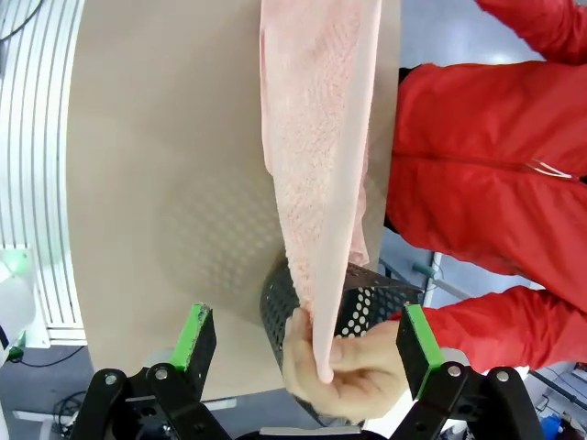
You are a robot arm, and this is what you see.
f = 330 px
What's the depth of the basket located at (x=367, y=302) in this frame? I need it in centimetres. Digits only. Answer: 63.1
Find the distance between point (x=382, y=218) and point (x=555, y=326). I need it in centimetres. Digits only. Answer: 40.9
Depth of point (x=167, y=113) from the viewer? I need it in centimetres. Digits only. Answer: 47.4
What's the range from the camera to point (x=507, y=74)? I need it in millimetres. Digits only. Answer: 439
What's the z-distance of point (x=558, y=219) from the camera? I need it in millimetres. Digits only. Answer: 362
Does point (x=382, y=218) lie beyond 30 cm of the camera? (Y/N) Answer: Y.
